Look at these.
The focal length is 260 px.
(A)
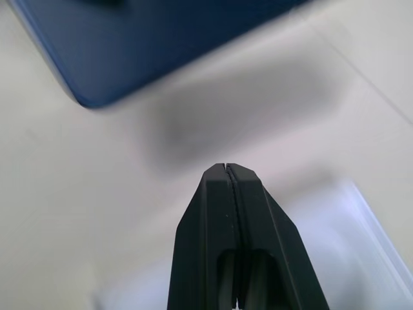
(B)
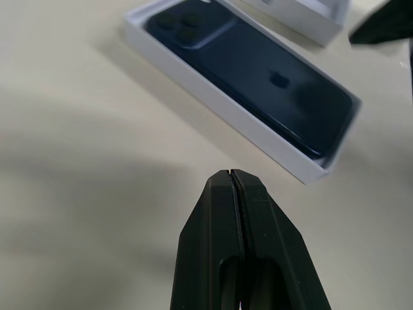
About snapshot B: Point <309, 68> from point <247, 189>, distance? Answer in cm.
Roughly 16.1 cm.

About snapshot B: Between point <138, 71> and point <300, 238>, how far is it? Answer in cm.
approx 14.7 cm

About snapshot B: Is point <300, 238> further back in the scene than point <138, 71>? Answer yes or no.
no

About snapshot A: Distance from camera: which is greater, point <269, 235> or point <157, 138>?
Point <157, 138> is the farther one.

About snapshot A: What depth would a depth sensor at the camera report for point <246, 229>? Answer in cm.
I'd estimate 6.2 cm.

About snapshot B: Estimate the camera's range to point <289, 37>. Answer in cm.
Somewhere near 25.0 cm.

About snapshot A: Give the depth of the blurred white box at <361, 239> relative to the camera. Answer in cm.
Roughly 16.7 cm from the viewpoint.

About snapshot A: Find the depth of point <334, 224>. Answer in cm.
Approximately 16.8 cm.

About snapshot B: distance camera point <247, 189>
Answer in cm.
It's 7.5 cm away.

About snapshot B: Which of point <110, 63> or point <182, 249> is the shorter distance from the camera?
Point <182, 249> is the nearer one.

